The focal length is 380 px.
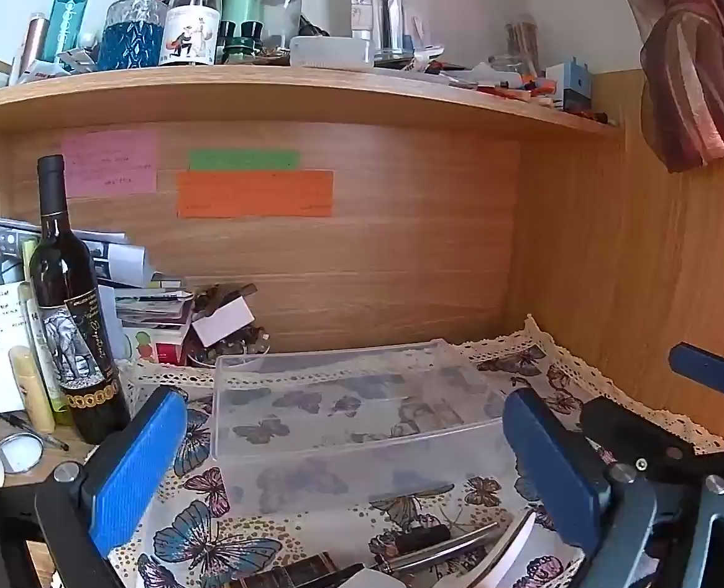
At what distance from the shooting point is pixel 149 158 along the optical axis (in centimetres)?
40.9

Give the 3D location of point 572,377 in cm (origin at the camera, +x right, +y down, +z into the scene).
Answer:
(30.1, 12.0, 47.8)

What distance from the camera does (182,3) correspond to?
231 mm

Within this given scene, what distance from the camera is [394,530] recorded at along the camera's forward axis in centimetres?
26.2

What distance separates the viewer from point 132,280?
355mm

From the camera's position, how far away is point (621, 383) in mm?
400

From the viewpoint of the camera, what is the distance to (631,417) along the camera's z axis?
116mm

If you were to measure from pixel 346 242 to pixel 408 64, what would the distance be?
28.2 centimetres

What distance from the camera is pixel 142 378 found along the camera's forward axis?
0.37 m

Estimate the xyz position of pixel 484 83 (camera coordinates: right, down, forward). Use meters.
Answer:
(0.124, -0.207, 0.324)

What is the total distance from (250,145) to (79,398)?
35.8cm

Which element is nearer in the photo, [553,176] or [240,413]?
[240,413]

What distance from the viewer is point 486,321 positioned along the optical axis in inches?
25.35

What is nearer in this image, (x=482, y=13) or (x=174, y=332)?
(x=174, y=332)

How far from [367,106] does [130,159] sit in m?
0.31

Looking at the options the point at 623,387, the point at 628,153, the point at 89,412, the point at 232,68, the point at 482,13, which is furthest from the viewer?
the point at 482,13

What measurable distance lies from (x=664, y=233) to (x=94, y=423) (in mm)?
646

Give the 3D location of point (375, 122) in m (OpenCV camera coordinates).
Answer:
(0.019, -0.221, 0.460)

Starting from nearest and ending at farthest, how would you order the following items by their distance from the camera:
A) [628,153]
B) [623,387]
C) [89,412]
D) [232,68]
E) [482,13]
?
[232,68] → [89,412] → [628,153] → [623,387] → [482,13]

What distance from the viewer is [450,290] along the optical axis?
23.79 inches

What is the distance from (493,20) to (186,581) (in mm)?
807

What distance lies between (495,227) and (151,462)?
60.0cm
